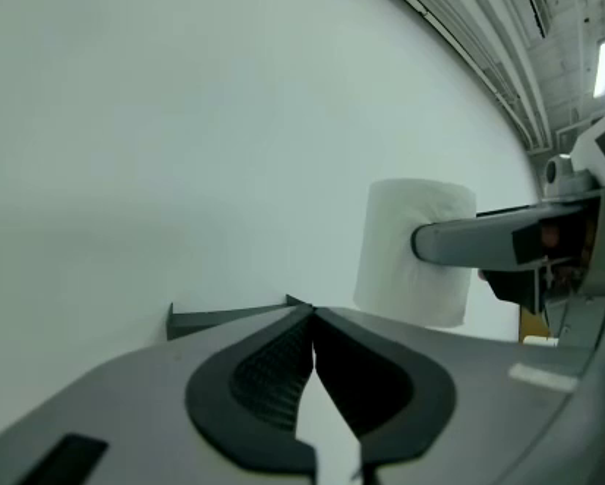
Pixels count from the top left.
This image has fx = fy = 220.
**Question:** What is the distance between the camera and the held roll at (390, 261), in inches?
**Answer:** Estimated at 6.3 inches.

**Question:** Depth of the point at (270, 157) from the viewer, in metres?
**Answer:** That's 0.359 metres.

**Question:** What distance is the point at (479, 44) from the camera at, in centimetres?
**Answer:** 96.3 centimetres, roughly.

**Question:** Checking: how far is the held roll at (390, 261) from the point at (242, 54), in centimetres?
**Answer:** 45.4 centimetres

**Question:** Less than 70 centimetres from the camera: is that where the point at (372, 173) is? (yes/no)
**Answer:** yes

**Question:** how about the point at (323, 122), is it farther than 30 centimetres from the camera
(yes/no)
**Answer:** yes

